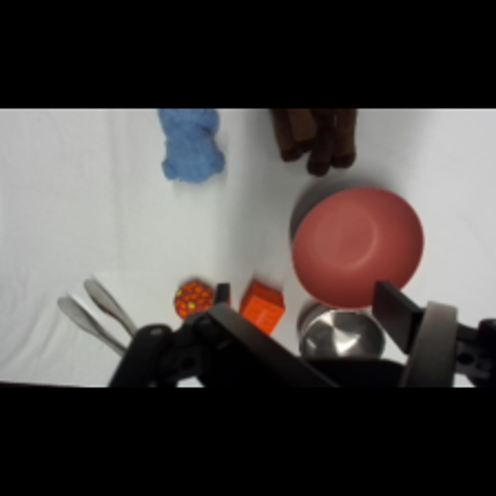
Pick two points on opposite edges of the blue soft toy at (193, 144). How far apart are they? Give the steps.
Physical size ≈ 5.8 cm
Edges: (167, 147), (213, 143)
Size in the image = √((213 − 167)² + (147 − 143)²) = 46 px
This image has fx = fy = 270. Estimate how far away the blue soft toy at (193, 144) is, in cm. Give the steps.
Distance from the camera = focal length × physical size ÷ size in the image = 270 × 5.8 ÷ 46 = 34.0 cm
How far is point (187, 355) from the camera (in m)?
0.100
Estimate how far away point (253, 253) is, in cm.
43.2
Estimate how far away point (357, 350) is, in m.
0.475
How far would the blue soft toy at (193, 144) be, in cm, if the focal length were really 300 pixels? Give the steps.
Distance from the camera = focal length × physical size ÷ size in the image = 300 × 5.8 ÷ 46 = 37.8 cm
